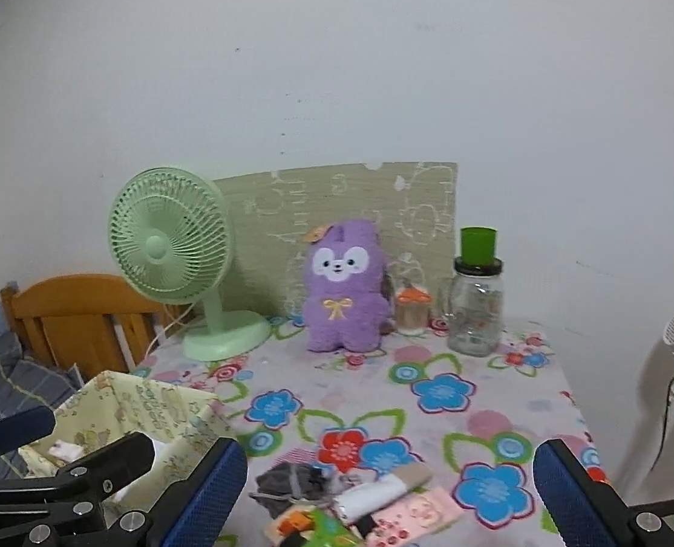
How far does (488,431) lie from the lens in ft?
1.18

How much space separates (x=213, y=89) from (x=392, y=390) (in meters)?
0.64

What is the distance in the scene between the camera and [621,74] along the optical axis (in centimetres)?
44.8

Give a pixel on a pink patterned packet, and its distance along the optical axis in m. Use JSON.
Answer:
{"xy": [414, 521], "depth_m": 0.256}

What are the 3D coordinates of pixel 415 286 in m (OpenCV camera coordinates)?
(0.132, 0.022, 0.622)

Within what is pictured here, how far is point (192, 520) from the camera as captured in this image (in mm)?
69

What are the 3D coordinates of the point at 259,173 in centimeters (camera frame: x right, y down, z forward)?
(-14.8, -19.0, 67.6)

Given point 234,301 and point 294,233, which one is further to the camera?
point 234,301

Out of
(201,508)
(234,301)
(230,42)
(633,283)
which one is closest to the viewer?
(201,508)

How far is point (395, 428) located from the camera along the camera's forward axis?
15.37 inches

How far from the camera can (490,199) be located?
0.59 m

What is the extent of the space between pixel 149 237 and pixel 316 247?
0.27m

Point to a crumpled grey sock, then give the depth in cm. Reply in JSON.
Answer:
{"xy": [290, 485], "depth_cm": 28.6}

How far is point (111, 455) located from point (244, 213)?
62.8 cm

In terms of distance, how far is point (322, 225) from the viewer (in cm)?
67.4

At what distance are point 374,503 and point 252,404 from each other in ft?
0.78

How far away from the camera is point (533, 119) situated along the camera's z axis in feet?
1.73

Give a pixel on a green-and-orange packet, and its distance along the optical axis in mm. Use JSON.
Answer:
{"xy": [320, 545], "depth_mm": 229}

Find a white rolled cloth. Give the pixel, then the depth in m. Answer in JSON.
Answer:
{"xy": [371, 497], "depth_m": 0.281}

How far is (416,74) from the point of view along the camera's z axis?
55.6cm

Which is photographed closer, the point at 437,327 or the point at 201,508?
the point at 201,508
